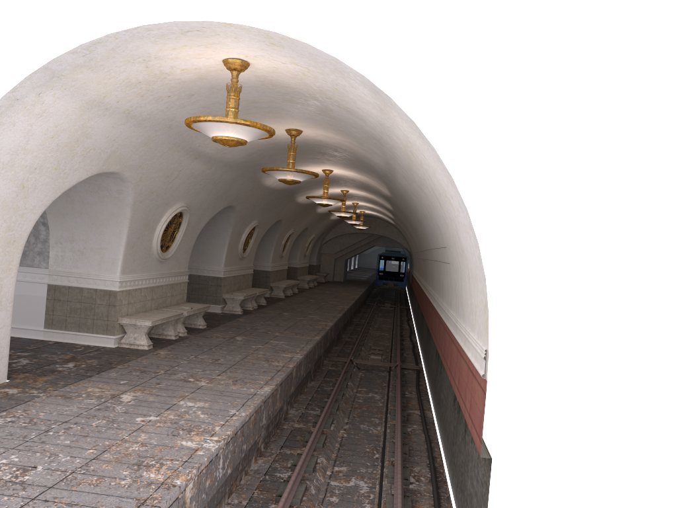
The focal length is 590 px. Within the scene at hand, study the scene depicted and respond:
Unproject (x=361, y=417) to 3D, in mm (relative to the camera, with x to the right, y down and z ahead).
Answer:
(448, 3113, 11200)

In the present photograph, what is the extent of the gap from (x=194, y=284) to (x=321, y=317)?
3734 millimetres

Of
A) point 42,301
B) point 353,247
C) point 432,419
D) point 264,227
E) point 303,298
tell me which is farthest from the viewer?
point 353,247

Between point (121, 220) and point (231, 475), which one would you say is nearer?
point (231, 475)

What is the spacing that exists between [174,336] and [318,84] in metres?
6.47

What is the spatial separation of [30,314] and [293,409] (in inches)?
194

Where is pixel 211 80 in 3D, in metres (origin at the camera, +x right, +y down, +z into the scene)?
(-1.57, -2.14, 7.25)

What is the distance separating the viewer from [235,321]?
14628mm

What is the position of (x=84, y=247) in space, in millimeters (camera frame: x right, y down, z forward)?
(-4379, -108, 10099)

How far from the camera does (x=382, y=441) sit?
385 inches

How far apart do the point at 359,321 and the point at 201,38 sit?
2033cm

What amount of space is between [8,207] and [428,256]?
9.79 metres

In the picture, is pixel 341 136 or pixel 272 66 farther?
pixel 341 136

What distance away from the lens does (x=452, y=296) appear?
28.4 feet

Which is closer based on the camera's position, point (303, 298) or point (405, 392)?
point (405, 392)

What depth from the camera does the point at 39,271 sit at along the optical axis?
33.4ft

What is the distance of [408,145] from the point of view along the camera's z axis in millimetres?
6495

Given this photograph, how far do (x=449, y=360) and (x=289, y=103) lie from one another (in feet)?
14.2

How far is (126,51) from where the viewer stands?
5.96 m

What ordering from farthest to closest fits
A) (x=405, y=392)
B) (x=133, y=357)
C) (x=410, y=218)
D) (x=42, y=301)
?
(x=410, y=218) → (x=405, y=392) → (x=42, y=301) → (x=133, y=357)

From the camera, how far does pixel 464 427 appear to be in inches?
280

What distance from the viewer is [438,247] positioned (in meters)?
10.4

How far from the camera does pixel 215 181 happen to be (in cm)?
1217
